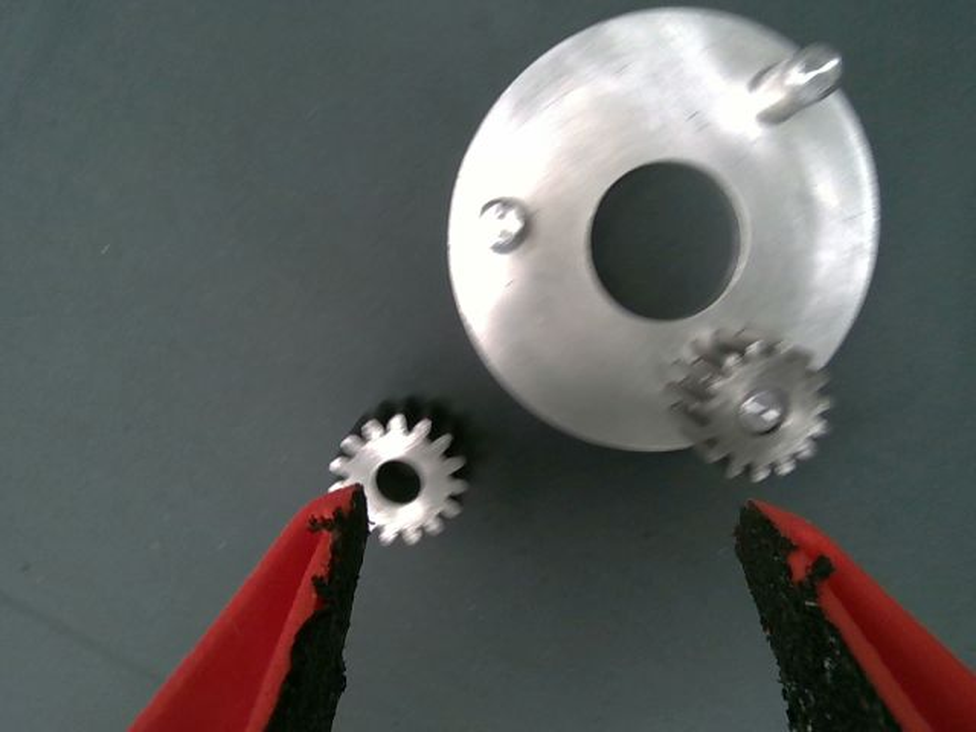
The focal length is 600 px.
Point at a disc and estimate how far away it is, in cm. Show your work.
Position in the image: (526, 321)
Edge pixels: (472, 336), (850, 107)
Apparent size = √((850 - 472)² + (336 - 107)²) = 442 px
Actual size ≈ 13.5 cm
Distance = focal length × actual size / apparent size = 600 × 13.5 / 442 = 18.3 cm
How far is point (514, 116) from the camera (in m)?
0.174
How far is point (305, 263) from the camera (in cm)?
18.7
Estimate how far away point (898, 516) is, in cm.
21.2
